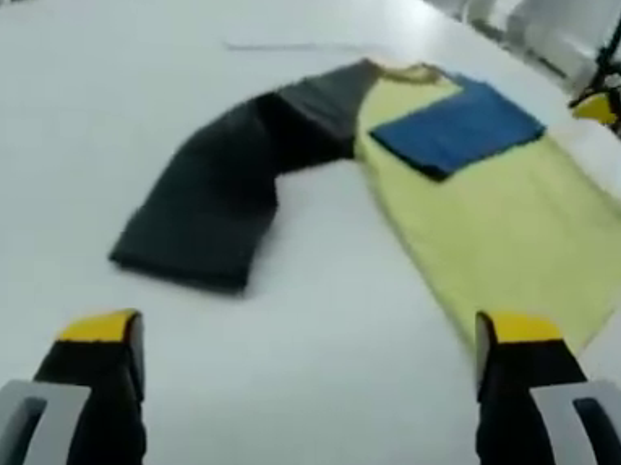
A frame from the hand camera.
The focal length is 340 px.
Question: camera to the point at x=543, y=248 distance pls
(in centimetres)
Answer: 26.1 cm

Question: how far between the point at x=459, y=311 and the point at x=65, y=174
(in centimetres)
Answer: 31.2 cm

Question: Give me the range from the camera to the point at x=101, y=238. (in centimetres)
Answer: 20.1 cm

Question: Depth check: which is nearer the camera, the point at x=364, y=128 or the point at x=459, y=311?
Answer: The point at x=459, y=311

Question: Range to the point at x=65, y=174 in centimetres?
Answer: 22.6 cm

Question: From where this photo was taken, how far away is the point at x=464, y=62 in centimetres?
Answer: 55.4 cm

